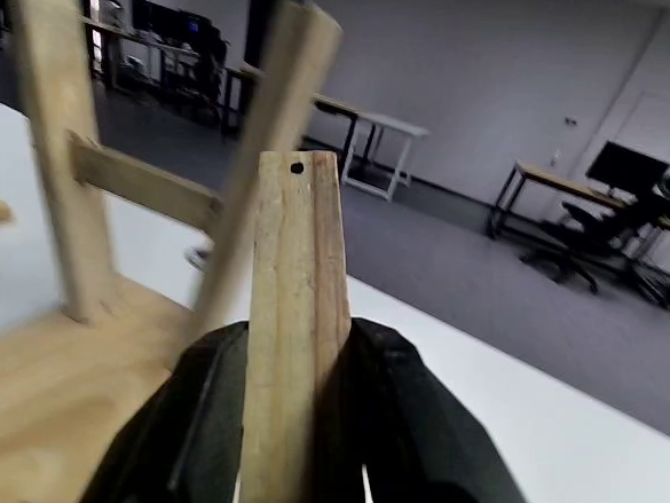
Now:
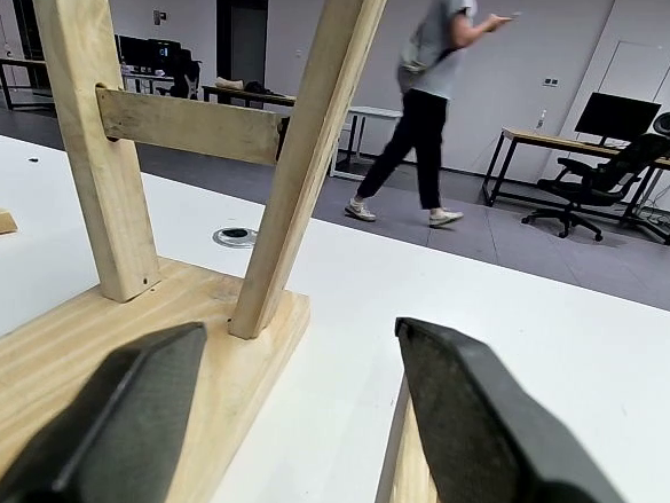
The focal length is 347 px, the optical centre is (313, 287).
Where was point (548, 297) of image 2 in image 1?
[468, 358]
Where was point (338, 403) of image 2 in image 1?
hidden
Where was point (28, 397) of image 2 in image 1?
out of view
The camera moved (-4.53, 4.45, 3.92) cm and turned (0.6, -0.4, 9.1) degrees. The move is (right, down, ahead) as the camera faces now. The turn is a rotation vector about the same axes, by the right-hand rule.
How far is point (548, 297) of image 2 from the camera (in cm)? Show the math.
Same point in image 1: (468, 358)
Lens distortion: small
Without the rotation = (468, 358) rotated by (-0.6, 0.4, -9.1) degrees = (481, 336)
Parallax in x = 481 − 548 = -67 px
Pixels from centre = 481 − 313 = 168 px
Depth = (focal length × move right − pixels from centre × move ahead) / parallax = (347 × (-4.53) − 168 × 3.92) / (-67) = (-1571.91 − 658.56) / (-67) = -2230.47 / (-67) = 33.3 cm
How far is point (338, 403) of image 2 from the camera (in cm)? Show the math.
Same point in image 1: hidden, so can't triangulate
Estimated depth ≈ 20.2 cm
